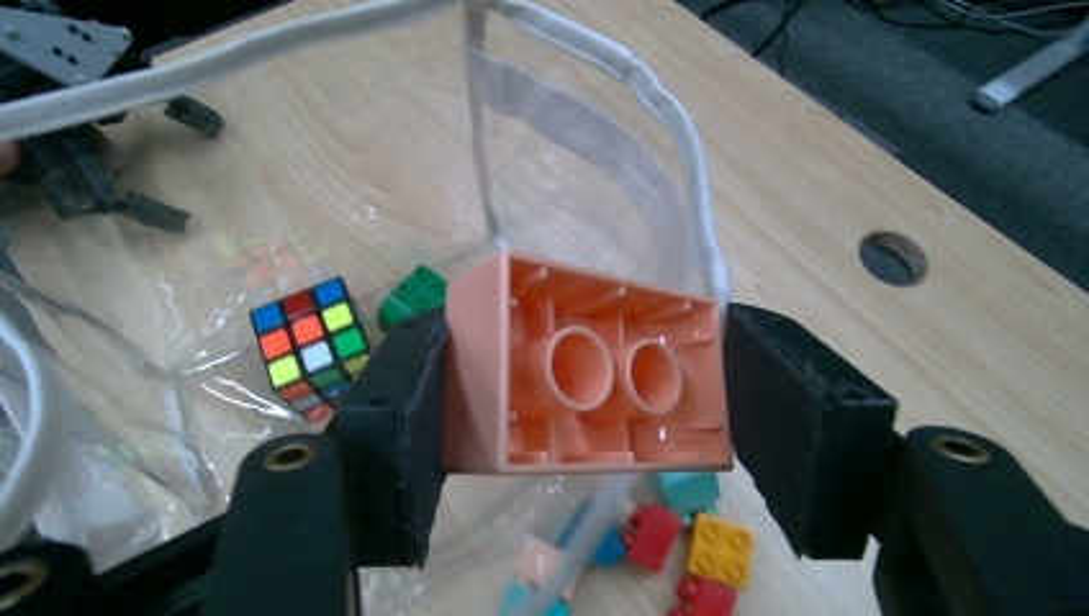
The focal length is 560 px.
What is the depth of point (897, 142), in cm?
134.6
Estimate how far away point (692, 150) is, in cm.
18.6
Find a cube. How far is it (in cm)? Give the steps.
Position in the image: (306, 327)
Edge pixels: (269, 371), (364, 334)
Apparent span = sqrt((364 - 269)^2 + (371 - 334)^2) = 102 px
Actual span: about 5.4 cm
Distance = focal length * actual span / apparent span = 560 * 5.4 / 102 = 29.6 cm
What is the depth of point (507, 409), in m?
0.081
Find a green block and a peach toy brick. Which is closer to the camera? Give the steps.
Green block: at (417, 296), depth: about 36.4 cm
Peach toy brick: at (586, 388), depth: about 9.3 cm
Compare the depths: 9.3 < 36.4
Closer to the camera: peach toy brick
